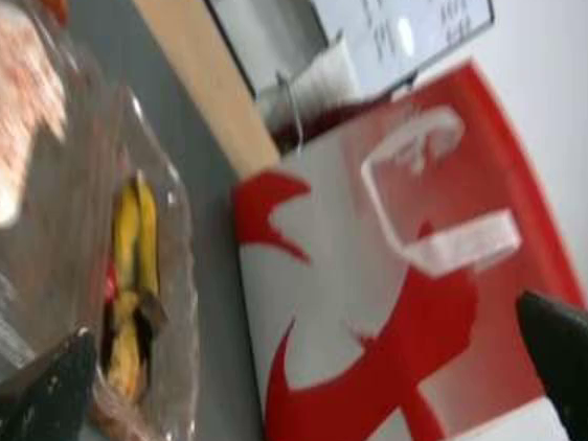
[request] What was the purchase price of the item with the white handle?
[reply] Can't tell from the photo.
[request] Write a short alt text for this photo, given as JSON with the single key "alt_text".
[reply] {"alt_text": "A blurry, tilted view of a red and white box with a white handle beside clear plastic packaging on a grey surface."}
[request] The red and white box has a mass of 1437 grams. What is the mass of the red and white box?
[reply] The red and white box has a mass of 1437 grams.
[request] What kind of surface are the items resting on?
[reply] A plain dark grey surface.
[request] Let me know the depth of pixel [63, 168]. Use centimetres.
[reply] 27.6
